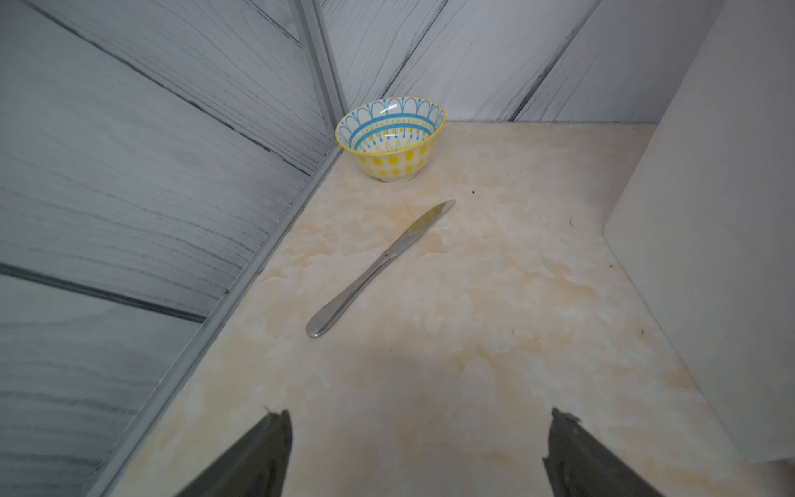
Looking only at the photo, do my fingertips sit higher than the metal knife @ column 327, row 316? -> no
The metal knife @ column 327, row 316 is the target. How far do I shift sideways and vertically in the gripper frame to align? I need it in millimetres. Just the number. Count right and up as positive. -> (-63, -48)
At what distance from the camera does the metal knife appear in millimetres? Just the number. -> 222
